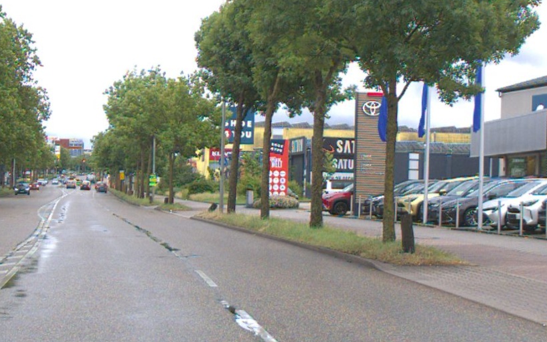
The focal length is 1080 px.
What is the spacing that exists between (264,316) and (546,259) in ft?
30.5

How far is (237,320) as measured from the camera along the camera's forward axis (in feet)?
39.6

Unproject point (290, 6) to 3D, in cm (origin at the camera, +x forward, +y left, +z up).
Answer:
(2153, -34, 310)

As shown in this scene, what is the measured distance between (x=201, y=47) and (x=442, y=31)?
88.8ft

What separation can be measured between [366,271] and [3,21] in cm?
6031

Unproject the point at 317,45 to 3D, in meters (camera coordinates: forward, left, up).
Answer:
(24.21, -0.95, 2.66)

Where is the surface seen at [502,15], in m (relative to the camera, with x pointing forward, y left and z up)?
(19.92, -4.07, 2.66)

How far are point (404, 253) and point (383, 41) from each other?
3.87 m

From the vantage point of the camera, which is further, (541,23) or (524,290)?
(541,23)

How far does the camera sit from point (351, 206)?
4944 centimetres

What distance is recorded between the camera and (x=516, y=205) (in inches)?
1283

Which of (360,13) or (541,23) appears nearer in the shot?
(360,13)

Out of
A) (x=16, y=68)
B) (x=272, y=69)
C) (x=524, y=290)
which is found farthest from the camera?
(x=16, y=68)

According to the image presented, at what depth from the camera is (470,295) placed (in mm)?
14873

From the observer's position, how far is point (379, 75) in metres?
20.7

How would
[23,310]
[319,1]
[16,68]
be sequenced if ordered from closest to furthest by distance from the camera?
1. [23,310]
2. [319,1]
3. [16,68]

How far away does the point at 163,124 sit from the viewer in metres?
70.3

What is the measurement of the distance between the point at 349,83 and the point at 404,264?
16.4 meters

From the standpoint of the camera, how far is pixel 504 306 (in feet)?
45.3

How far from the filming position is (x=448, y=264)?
19463mm

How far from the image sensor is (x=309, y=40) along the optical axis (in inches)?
912

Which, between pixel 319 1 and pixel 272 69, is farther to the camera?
pixel 272 69

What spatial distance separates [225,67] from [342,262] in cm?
2412
